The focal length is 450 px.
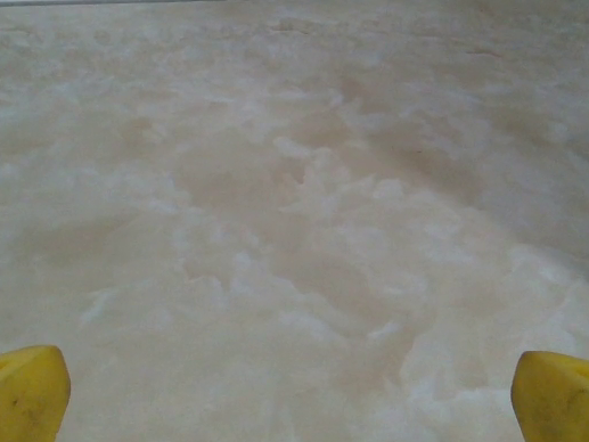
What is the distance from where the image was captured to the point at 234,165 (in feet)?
0.812

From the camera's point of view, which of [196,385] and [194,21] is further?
[194,21]

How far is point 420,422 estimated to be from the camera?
0.162 metres

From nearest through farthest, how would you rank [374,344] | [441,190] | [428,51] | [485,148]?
[374,344] < [441,190] < [485,148] < [428,51]

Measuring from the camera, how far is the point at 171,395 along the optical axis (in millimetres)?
162

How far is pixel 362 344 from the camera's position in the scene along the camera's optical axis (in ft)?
0.593

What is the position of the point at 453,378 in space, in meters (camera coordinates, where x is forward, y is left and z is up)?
(0.174, -0.061, -0.060)

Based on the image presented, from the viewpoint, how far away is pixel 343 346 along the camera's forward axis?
180mm

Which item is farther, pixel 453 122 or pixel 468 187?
pixel 453 122

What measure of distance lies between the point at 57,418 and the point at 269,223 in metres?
0.139

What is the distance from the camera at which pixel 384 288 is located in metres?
0.200

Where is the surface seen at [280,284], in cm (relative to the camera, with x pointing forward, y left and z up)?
(19.8, 0.6, -2.8)

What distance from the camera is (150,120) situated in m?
0.272

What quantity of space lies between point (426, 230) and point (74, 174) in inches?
7.31

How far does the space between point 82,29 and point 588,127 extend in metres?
0.376

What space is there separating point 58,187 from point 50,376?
164 millimetres

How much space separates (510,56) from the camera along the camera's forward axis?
14.03 inches

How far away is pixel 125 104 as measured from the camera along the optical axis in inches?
11.07

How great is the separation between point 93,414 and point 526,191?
23.5 centimetres

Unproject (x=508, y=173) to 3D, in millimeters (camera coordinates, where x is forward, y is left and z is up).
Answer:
(258, -123, 27)

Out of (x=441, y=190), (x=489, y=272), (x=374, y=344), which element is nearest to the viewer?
(x=374, y=344)

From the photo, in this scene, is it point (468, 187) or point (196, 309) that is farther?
point (468, 187)

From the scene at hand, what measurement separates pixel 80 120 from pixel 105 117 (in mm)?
15
